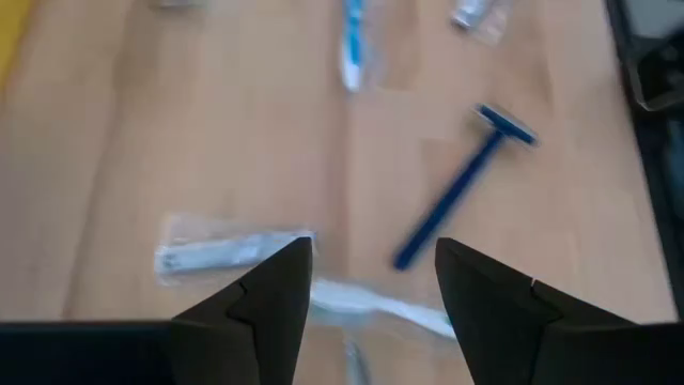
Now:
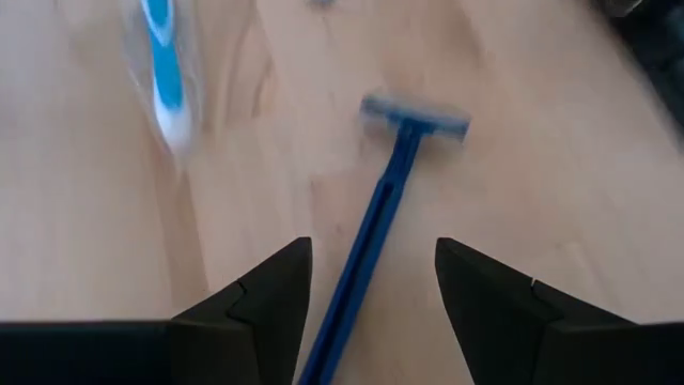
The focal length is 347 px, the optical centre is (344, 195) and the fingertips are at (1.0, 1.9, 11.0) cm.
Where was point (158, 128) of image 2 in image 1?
[341, 73]
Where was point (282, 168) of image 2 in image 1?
[411, 127]
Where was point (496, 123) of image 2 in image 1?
[549, 145]
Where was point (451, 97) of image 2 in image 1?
[527, 120]
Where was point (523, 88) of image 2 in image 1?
[571, 129]
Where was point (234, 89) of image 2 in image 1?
[392, 65]
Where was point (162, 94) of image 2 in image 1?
[351, 52]
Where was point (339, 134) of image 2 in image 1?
[450, 117]
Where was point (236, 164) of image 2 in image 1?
[384, 114]
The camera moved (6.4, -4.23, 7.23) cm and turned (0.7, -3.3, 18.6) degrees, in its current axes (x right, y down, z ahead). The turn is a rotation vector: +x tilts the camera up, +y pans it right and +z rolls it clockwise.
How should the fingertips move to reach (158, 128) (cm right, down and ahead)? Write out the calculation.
Same point in image 1: (341, 73)
Lens distortion: small
With the camera's turn undone = (341, 73) rotated by (-0.7, 3.3, -18.6) degrees = (323, 82)
Disparity in x = 323 - 158 = 165 px
Pixels from centre = 323 - 344 = -21 px
Depth = (focal length * move right - pixels from centre * move ahead) / disparity = (347 * 6.4 - (-21) * 7.23) / 165 = (2220.8 - (-151.83)) / 165 = 2372.63 / 165 = 14.4 cm
Right of the camera = (x - centre x) * depth / focal length = (158 - 344) * 14.4 / 347 = -7.7 cm
Down from the camera = (y - centre y) * depth / focal length = (128 - 195) * 14.4 / 347 = -2.8 cm
Offset = (right, down, depth) - fingertips = (-7.7, -2.8, 14.4) - (1.0, 1.9, 11.0) = (-8.7, -4.7, 3.4) cm
If I closed now, would that point be between the fingertips? no
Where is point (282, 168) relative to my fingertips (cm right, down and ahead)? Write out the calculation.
Same point in image 1: (411, 127)
Lens distortion: small
With the camera's turn undone = (411, 127) rotated by (-0.7, 3.3, -18.6) degrees = (407, 109)
Disparity in x = 407 - 282 = 125 px
Pixels from centre = 407 - 344 = 63 px
Depth = (focal length * move right - pixels from centre * move ahead) / disparity = (347 * 6.4 - 63 * 7.23) / 125 = (2220.8 - 455.49) / 125 = 1765.31 / 125 = 14.1 cm
Right of the camera = (x - centre x) * depth / focal length = (282 - 344) * 14.1 / 347 = -2.5 cm
Down from the camera = (y - centre y) * depth / focal length = (168 - 195) * 14.1 / 347 = -1.1 cm
Offset = (right, down, depth) - fingertips = (-2.5, -1.1, 14.1) - (1.0, 1.9, 11.0) = (-3.5, -3.0, 3.1) cm
If I closed now, would that point be between the fingertips? no
